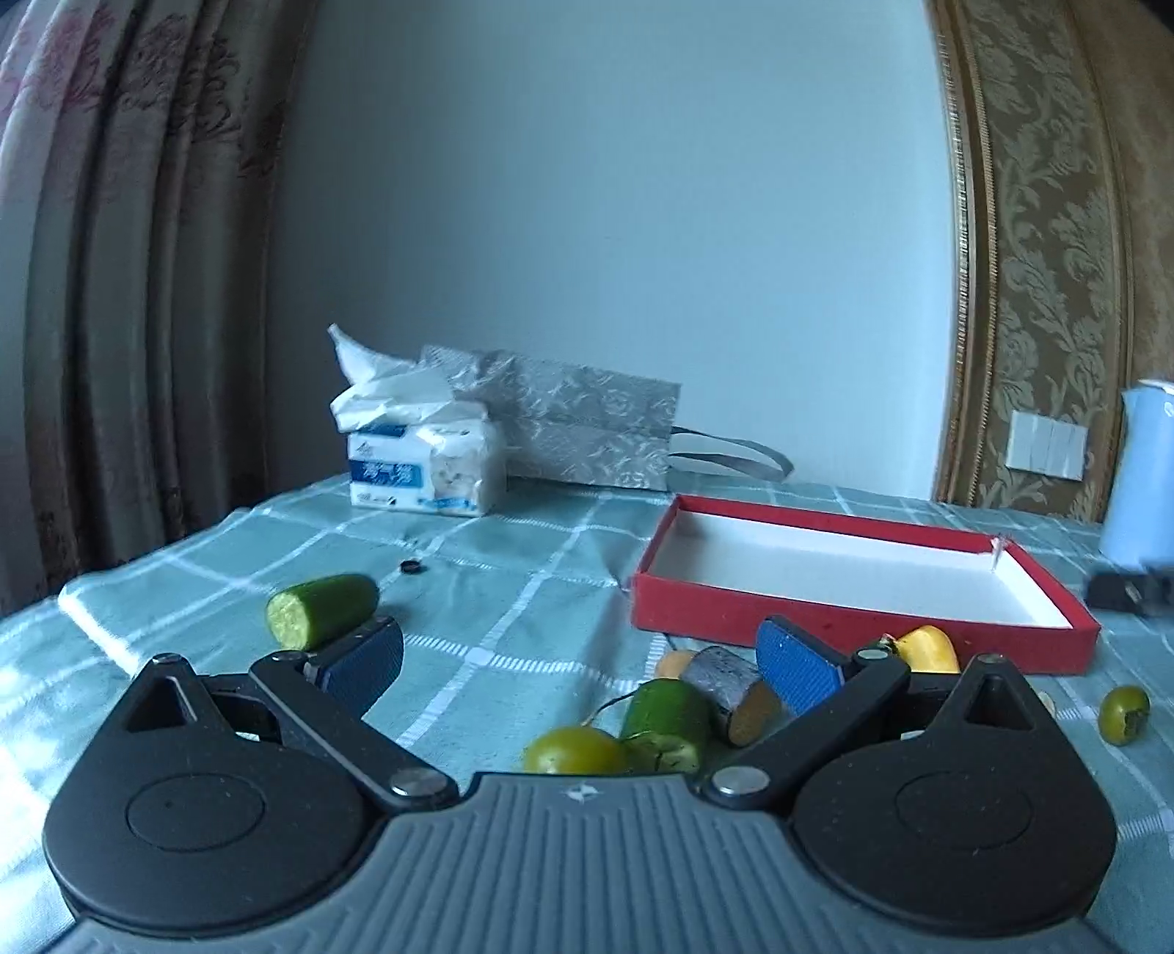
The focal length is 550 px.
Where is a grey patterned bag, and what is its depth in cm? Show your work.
Location: (572, 422)
Edge pixels: (592, 485), (613, 372)
Apparent span = √((613 - 592)² + (485 - 372)²) = 115 px
Real span ≈ 11.9 cm
Depth = focal length × real span / apparent span = 550 × 11.9 / 115 = 56.9 cm
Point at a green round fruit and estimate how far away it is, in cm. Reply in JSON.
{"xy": [572, 750], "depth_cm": 16.9}
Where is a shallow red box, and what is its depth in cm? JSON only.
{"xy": [719, 568], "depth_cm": 39.5}
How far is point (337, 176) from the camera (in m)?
0.870
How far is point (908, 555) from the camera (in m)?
0.412
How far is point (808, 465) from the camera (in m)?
0.821
